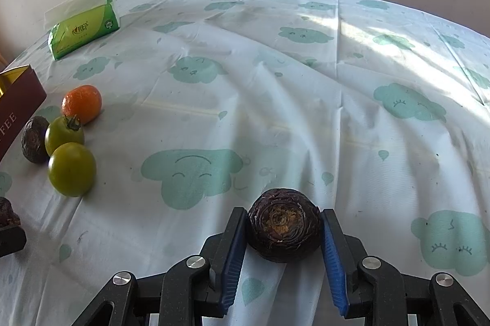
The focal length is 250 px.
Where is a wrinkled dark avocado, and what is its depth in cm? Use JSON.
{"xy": [284, 231], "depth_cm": 10.5}
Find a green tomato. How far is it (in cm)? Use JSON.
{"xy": [72, 165], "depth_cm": 11.3}
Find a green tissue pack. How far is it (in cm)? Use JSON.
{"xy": [88, 15], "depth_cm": 26.8}
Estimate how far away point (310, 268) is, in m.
0.111
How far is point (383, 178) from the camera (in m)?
0.147
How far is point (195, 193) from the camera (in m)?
0.138
